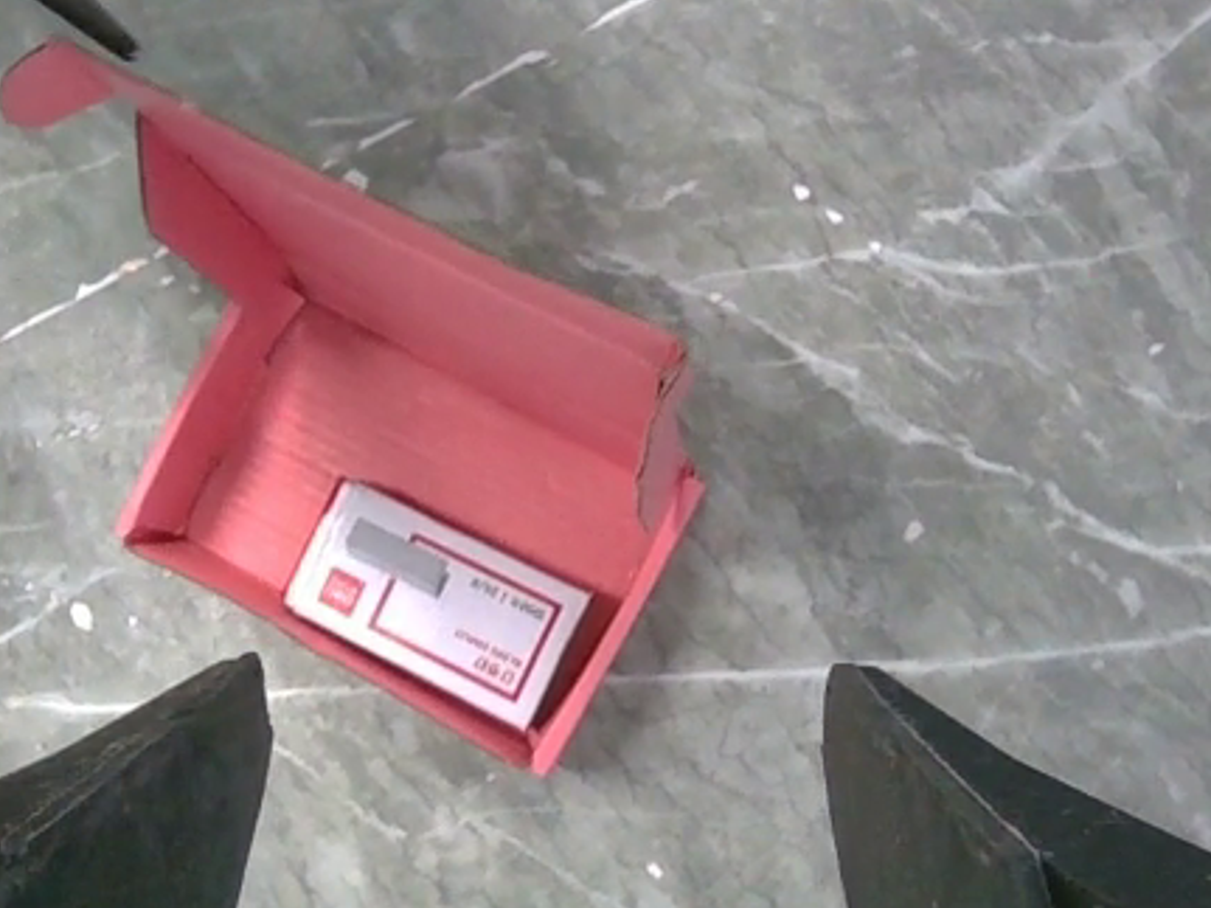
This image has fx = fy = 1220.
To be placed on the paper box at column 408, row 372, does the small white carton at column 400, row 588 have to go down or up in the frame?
up
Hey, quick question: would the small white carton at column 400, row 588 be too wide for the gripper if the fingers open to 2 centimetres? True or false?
true
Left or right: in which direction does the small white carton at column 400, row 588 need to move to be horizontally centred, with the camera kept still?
right
